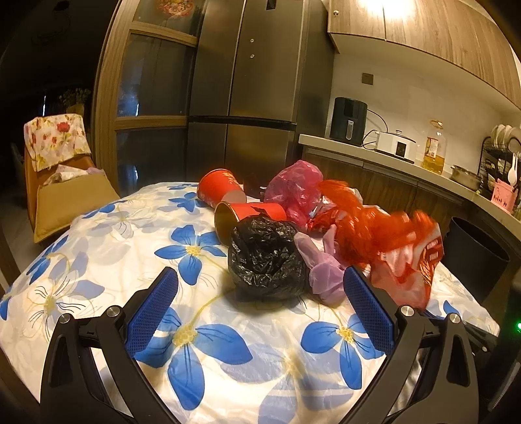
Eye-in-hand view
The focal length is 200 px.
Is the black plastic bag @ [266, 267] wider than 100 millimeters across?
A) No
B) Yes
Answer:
A) No
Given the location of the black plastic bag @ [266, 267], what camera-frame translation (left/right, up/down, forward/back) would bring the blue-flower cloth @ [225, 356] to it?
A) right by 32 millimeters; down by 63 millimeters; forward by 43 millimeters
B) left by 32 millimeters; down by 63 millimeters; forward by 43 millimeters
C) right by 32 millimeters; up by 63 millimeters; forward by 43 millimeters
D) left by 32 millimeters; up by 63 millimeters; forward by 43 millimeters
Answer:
C) right by 32 millimeters; up by 63 millimeters; forward by 43 millimeters
